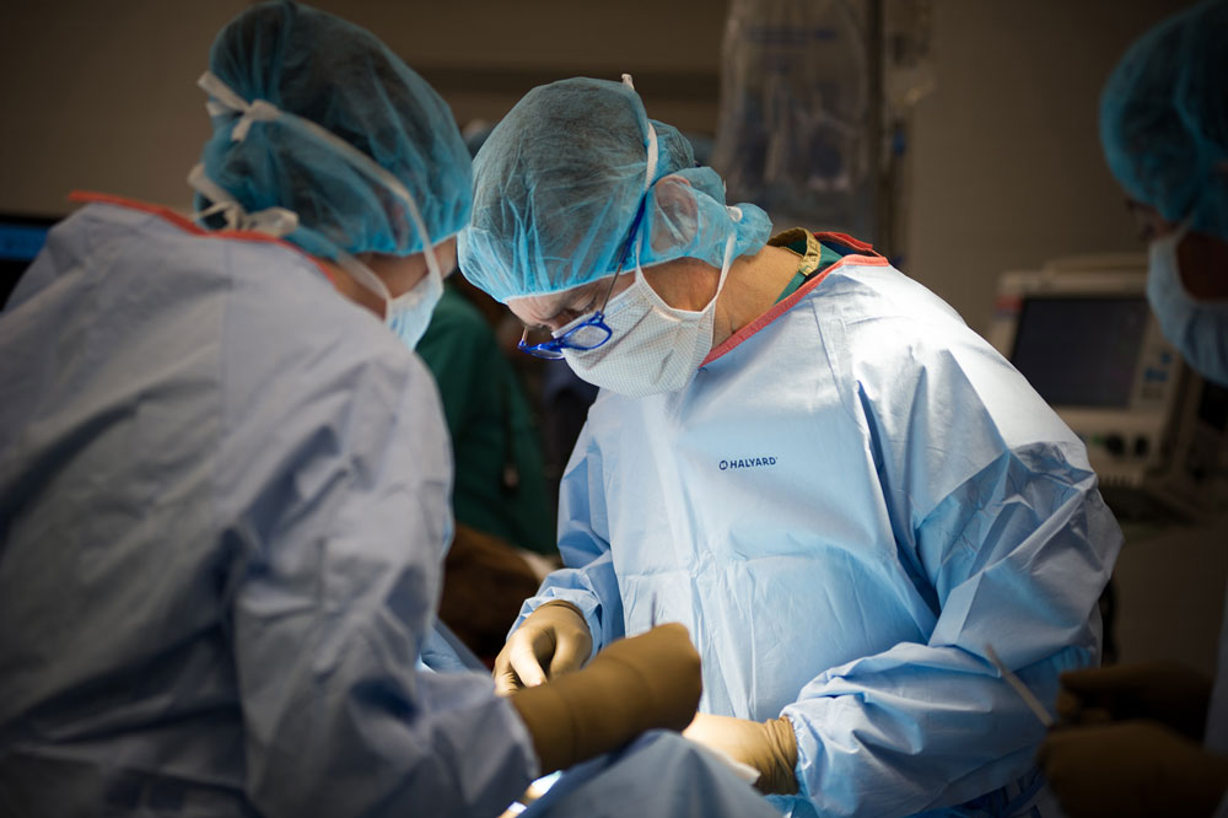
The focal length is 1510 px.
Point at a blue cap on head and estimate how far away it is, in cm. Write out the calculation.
Location: (592, 193)
Edge pixels: (474, 198), (761, 210)
Size in the image = sqrt((761 - 474)^2 + (210 - 198)^2) = 287 px
True size: about 24.7 cm
Distance from the camera = focal length * true size / size in the image = 1510 * 24.7 / 287 = 130.0 cm
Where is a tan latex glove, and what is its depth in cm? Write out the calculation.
Location: (613, 697)
Edge pixels: (532, 736), (696, 657)
Size in the image = sqrt((696 - 532)^2 + (736 - 657)^2) = 182 px
True size: about 12.9 cm
Distance from the camera = focal length * true size / size in the image = 1510 * 12.9 / 182 = 107.0 cm
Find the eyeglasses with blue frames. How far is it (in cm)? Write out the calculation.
Location: (587, 326)
Edge pixels: (550, 360), (642, 203)
Size in the image = sqrt((642 - 550)^2 + (360 - 203)^2) = 182 px
True size: about 16.4 cm
Distance from the camera = focal length * true size / size in the image = 1510 * 16.4 / 182 = 136.1 cm
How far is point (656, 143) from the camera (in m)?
1.320
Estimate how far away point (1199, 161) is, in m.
0.956
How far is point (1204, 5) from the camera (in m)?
0.957
